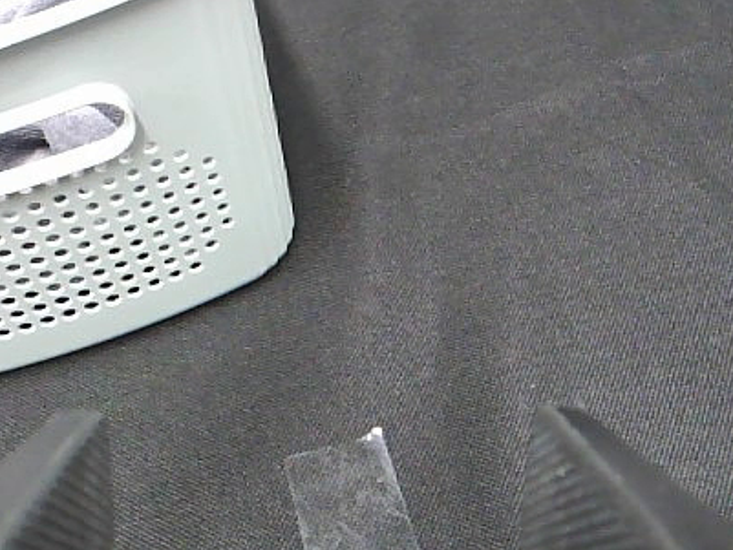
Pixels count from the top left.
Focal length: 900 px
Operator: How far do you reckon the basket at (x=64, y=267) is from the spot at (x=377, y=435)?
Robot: About 15.4 cm.
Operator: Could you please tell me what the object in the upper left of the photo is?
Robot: A pale green plastic basket
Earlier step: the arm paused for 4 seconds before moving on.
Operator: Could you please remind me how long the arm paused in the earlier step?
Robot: The arm paused for 4 seconds.
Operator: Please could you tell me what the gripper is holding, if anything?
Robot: The gripper does not appear to be holding anything, as its jaws are open.
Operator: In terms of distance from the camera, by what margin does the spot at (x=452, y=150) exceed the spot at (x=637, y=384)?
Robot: About 9.7 cm.
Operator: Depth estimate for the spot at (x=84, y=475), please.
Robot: About 10.5 cm.
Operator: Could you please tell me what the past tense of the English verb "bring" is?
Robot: The past tense of "bring" is "brought".
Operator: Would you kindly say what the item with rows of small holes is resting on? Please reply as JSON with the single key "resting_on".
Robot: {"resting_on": "dark grey fabric"}
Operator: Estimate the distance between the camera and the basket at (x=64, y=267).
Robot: About 38.6 cm.
